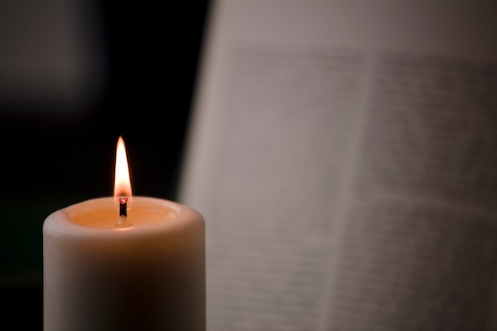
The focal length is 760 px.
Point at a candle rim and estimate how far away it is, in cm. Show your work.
Position in the image: (148, 229)
Edges: (43, 226), (202, 218)
Apparent size = √((202 - 43)² + (226 - 218)²) = 159 px
Real size ≈ 6.8 cm
Distance = focal length · real size / apparent size = 760 · 6.8 / 159 = 32.5 cm
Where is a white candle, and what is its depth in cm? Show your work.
Position in the image: (124, 267)
Edges: (44, 267), (203, 266)
Apparent size = √((203 - 44)² + (267 - 266)²) = 159 px
Real size ≈ 6.6 cm
Distance = focal length · real size / apparent size = 760 · 6.6 / 159 = 31.5 cm
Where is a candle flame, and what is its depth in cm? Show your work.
Position in the image: (121, 172)
Edges: (121, 136), (122, 196)
Apparent size = √((122 - 121)² + (196 - 136)²) = 60 px
Real size ≈ 2.8 cm
Distance = focal length · real size / apparent size = 760 · 2.8 / 60 = 35.5 cm
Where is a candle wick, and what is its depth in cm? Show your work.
Position in the image: (123, 213)
Edges: (123, 198), (123, 227)
Apparent size = 227 - 198 = 29 px
Real size ≈ 1.3 cm
Distance = focal length · real size / apparent size = 760 · 1.3 / 29 = 34.1 cm
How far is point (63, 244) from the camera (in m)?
0.318
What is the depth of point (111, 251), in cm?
31.3
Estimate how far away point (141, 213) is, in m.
0.360
